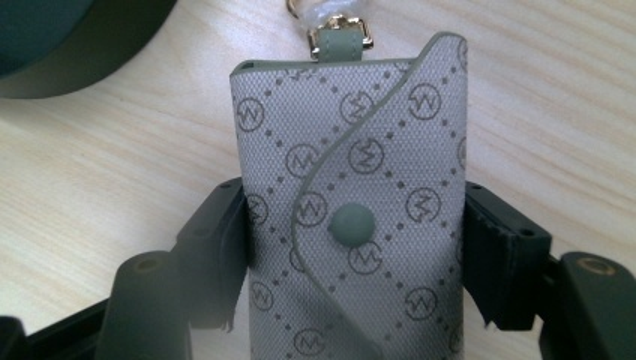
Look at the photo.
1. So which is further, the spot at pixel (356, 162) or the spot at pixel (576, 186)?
the spot at pixel (576, 186)
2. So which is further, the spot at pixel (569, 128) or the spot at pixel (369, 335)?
the spot at pixel (569, 128)
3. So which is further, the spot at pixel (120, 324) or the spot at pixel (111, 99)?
the spot at pixel (111, 99)
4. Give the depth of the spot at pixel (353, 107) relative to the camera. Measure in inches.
3 inches
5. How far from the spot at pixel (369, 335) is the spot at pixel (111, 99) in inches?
5 inches
